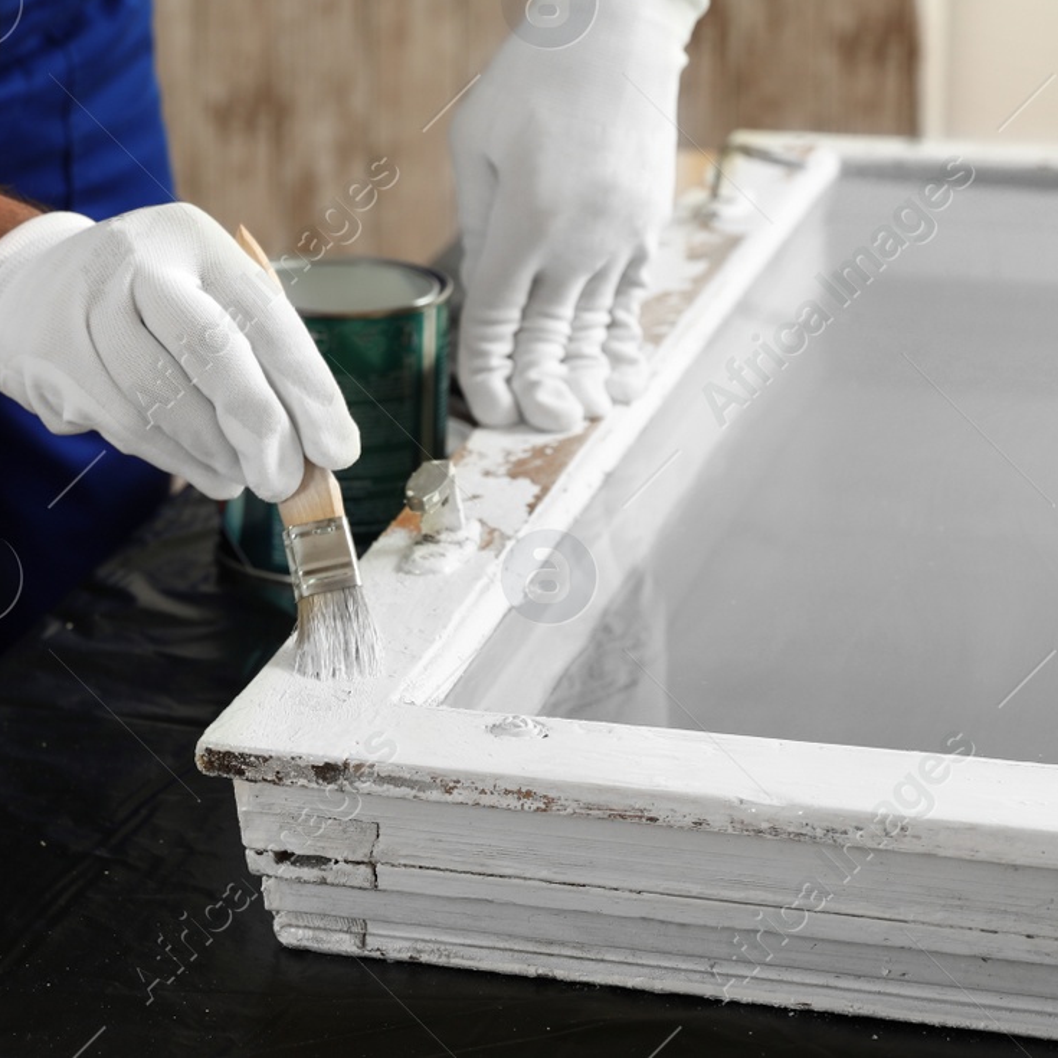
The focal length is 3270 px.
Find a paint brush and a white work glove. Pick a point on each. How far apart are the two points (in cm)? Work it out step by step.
Paint brush: pixel (320, 563), depth ≈ 121.6 cm
White work glove: pixel (569, 182), depth ≈ 140.5 cm
Offset across the image ≈ 18.5 cm
Depth offset = 140.5 - 121.6 = 18.9 cm
Distance = √(offset across the image² + depth offset²) = √(18.5² + 18.9²) = 26.4 cm
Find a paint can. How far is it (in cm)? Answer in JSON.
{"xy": [377, 390], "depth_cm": 135.1}
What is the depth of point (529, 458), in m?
1.346
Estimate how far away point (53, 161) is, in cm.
155.3
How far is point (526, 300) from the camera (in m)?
1.411
